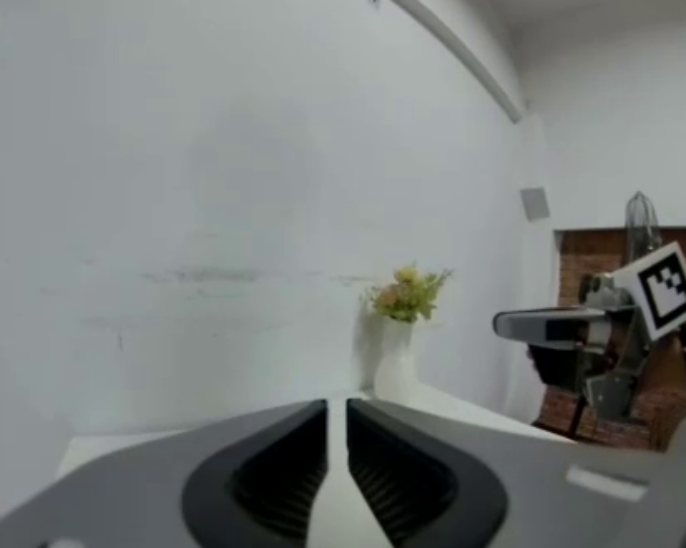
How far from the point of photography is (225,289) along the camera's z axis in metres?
0.423

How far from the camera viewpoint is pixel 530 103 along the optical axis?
1418 mm

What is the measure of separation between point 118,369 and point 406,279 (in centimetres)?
56.8

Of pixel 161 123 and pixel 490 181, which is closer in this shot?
pixel 161 123

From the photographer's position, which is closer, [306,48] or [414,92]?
[306,48]

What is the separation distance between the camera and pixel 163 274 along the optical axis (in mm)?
363

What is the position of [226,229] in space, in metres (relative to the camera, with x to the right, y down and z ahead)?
(-0.209, -0.081, 0.423)

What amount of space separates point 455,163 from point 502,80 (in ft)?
3.239

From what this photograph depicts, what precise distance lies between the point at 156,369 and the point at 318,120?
609 mm

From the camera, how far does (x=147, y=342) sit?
1.132ft

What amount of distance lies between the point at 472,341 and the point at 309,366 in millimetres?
770

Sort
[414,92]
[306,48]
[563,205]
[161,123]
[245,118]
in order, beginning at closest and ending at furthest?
1. [161,123]
2. [245,118]
3. [306,48]
4. [414,92]
5. [563,205]

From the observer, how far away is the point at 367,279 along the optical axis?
2.032ft

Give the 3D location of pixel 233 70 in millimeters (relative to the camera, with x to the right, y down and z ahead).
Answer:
(-221, -423, 410)

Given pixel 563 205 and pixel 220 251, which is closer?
pixel 220 251

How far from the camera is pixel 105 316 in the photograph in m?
0.306

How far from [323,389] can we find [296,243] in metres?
0.340

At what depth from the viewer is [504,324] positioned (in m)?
0.214

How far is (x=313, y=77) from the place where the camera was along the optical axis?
0.517m

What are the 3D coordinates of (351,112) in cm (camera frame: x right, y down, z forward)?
(2.4, -41.8, 58.4)

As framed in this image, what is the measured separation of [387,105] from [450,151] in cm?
33.8

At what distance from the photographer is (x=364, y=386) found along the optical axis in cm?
62.5

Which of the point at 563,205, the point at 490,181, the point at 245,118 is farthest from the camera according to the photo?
the point at 563,205
